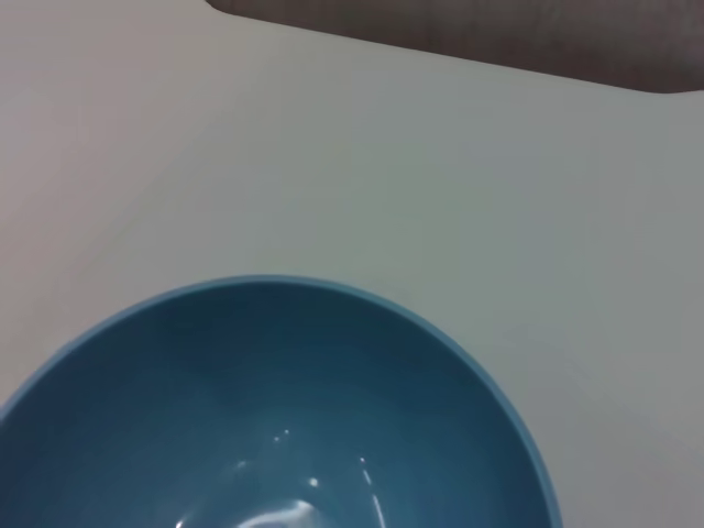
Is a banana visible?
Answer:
no
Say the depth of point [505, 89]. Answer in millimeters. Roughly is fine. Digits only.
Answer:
451
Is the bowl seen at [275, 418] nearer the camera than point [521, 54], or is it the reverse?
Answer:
bowl seen at [275, 418]
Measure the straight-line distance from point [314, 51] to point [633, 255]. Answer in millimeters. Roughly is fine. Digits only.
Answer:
279
